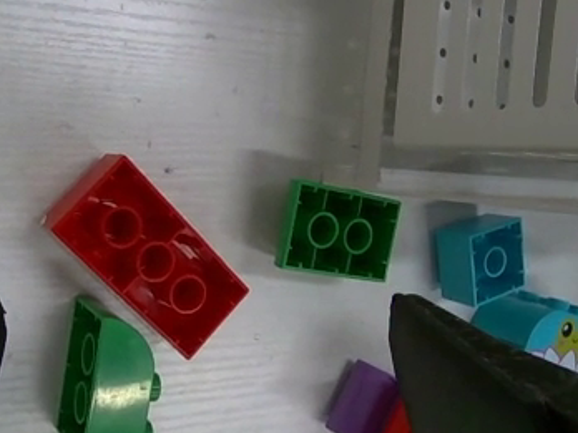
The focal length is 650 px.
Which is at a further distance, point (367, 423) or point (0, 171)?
point (367, 423)

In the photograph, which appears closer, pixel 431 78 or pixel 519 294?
pixel 431 78

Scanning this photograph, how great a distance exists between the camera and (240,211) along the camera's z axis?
0.240 meters

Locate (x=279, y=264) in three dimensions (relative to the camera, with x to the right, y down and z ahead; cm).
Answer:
(-0.4, 1.7, 22.8)

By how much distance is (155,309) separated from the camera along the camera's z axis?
0.206 metres

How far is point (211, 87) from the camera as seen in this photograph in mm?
229

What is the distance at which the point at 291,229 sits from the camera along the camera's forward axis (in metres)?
0.227

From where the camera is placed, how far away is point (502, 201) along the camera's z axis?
1.002ft

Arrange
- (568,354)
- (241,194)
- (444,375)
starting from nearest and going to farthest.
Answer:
1. (444,375)
2. (241,194)
3. (568,354)

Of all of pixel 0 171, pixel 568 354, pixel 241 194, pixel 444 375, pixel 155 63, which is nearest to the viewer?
pixel 444 375

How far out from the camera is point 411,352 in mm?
137

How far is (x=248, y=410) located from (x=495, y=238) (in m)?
0.128

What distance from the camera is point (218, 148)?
0.764 ft

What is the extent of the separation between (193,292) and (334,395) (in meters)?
0.094

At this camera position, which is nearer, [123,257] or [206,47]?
[123,257]

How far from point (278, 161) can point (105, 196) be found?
0.247 ft

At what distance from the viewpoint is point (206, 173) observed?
23.2 centimetres

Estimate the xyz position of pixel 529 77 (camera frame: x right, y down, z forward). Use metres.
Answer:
(0.067, -0.039, 0.193)

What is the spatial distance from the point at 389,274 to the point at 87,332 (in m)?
0.134

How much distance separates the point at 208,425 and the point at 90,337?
6.9 centimetres

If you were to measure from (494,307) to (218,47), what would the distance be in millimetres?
176

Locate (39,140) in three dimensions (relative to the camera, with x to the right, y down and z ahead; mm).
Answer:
(-79, -24, 199)

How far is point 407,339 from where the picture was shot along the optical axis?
14.0cm
